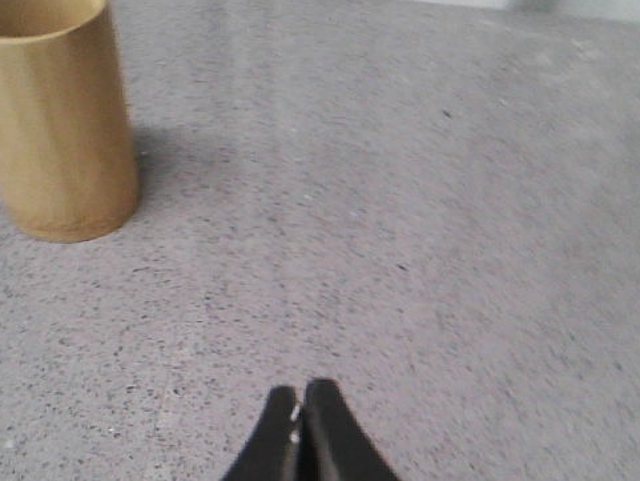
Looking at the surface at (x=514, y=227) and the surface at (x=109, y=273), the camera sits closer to the surface at (x=109, y=273).
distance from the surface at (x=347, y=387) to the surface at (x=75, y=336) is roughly 141 millimeters
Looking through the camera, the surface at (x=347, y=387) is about 328 millimeters away.
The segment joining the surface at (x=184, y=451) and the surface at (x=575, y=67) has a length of 479 millimeters.
